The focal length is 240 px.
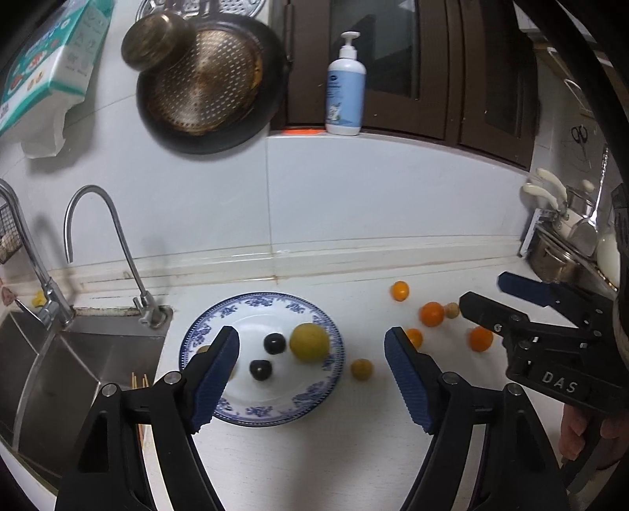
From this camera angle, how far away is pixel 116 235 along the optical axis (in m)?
0.346

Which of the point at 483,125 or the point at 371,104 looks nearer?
the point at 371,104

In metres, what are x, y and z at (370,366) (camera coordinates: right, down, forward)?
(0.072, 0.122, 0.271)

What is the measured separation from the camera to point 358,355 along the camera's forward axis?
1.005ft

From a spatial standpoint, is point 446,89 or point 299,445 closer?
point 299,445

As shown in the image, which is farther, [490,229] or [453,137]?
[490,229]

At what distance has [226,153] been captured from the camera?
1.047ft

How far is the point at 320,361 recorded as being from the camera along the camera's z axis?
0.289 meters

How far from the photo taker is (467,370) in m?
0.271

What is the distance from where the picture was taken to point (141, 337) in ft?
1.066

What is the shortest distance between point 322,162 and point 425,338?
313mm

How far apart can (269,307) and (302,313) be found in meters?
0.053

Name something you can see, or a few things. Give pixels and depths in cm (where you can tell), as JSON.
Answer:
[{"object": "tissue box", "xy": [43, 59]}, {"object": "soap bottle", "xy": [346, 86], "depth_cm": 29.1}, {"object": "blue-and-white plate", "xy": [288, 390], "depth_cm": 25.8}, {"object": "steel sink", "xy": [59, 365]}, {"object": "yellow fruit", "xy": [310, 342], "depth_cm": 27.4}, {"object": "dark pan", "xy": [212, 82], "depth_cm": 22.0}]

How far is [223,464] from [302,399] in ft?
0.394

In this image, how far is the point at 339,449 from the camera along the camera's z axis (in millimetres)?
199

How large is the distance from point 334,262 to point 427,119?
35.8 centimetres

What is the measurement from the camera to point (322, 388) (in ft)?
0.832

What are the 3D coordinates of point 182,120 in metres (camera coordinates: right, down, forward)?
(-0.171, -0.193, 0.244)
